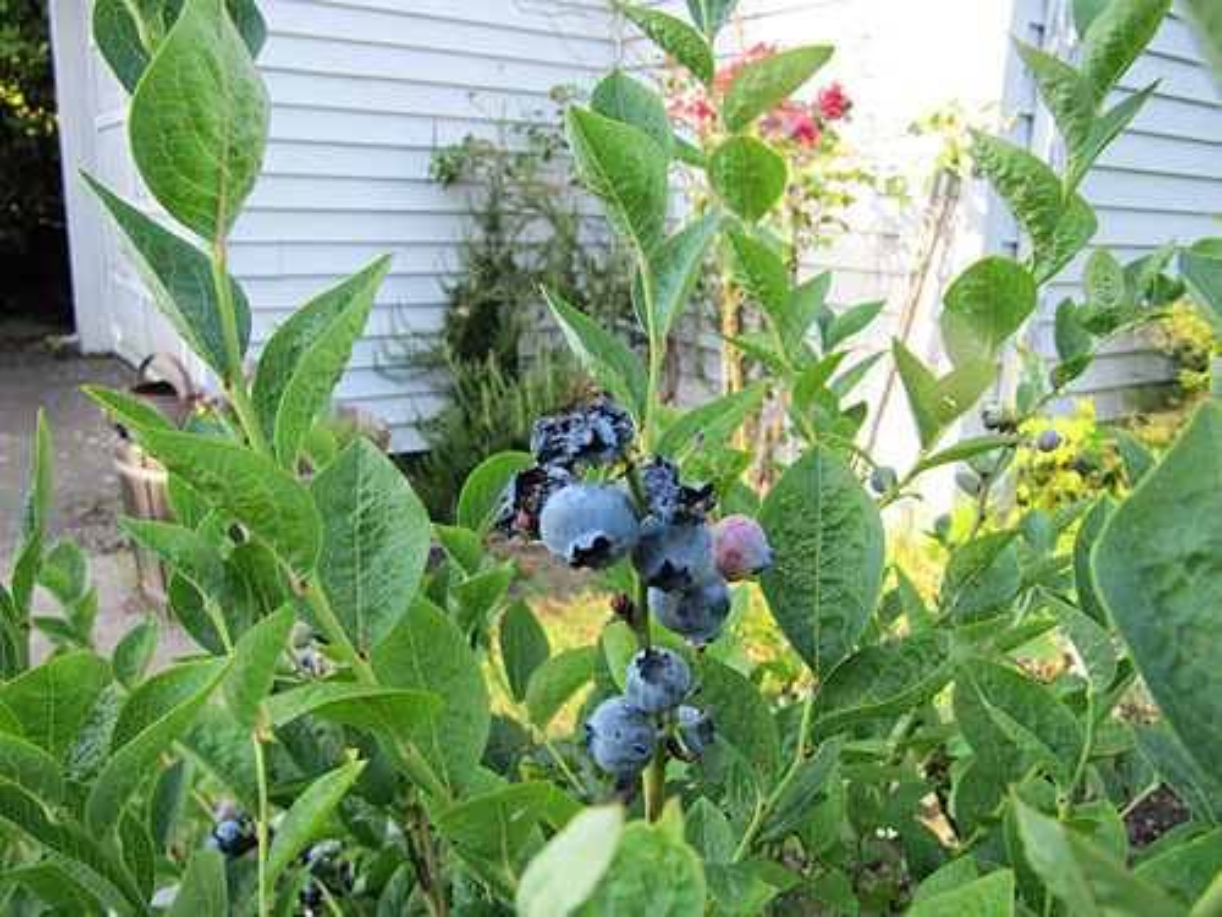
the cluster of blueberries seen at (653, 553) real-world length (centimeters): 5.5
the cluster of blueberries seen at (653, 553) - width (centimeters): 3.8
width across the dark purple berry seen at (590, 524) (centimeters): 1.4
